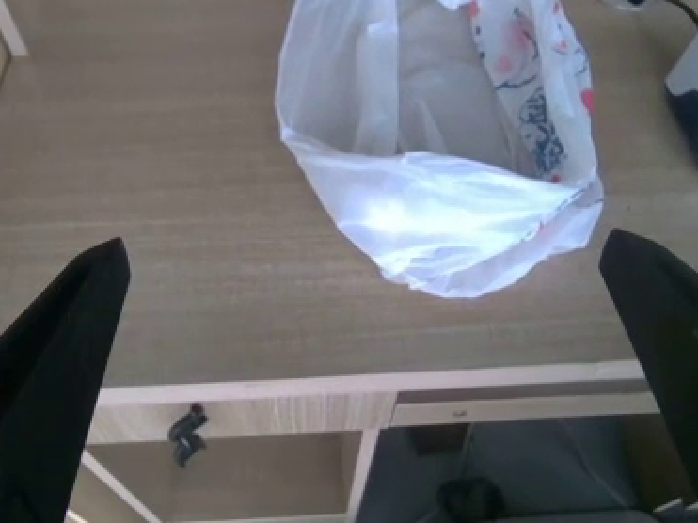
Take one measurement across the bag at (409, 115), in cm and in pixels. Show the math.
Actual span ≈ 22.1 cm
Endpoints: (281, 128), (590, 97)
Apparent span = √((590 - 281)² + (128 - 97)²) = 311 px
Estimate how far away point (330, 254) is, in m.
0.439
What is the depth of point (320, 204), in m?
0.464
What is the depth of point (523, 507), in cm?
102.4
